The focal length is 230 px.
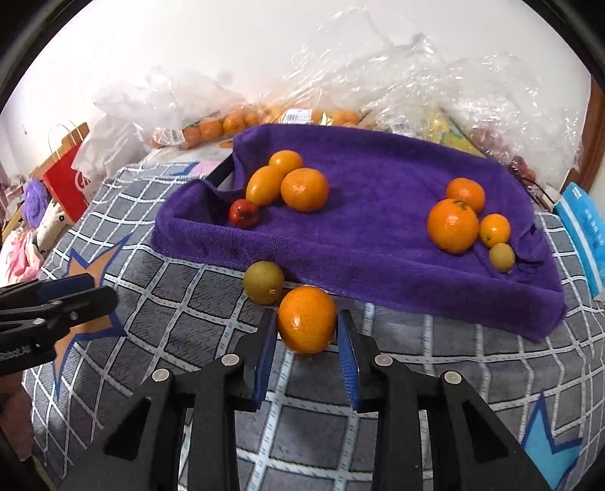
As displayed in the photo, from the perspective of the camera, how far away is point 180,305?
0.149 m

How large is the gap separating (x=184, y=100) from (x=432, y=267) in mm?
352

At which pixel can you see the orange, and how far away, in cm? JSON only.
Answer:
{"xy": [307, 319], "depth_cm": 10.6}

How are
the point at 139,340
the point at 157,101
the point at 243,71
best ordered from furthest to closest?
the point at 243,71
the point at 157,101
the point at 139,340

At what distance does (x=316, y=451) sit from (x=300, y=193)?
18.0 cm

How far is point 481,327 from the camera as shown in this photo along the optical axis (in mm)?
126

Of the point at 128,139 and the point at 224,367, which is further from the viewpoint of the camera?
the point at 128,139

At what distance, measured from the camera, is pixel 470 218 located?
0.472 feet

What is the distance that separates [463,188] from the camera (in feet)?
0.591

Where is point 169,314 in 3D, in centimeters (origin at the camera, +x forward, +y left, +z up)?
(14.4, 9.9, -4.1)

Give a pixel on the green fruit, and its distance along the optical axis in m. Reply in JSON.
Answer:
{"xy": [264, 282], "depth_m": 0.138}

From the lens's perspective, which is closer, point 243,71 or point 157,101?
point 157,101

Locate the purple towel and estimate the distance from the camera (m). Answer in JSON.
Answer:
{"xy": [378, 212], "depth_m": 0.198}

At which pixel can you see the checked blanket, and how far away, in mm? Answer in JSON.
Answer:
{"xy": [182, 298], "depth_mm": 153}

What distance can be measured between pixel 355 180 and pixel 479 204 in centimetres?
13.1

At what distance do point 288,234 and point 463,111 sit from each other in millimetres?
302

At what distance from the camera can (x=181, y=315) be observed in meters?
0.144

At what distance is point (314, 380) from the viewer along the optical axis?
118 mm

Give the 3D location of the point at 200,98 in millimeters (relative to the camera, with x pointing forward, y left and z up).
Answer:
(259, 157, 235)

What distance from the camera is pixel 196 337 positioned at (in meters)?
0.134

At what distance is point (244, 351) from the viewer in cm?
8.2
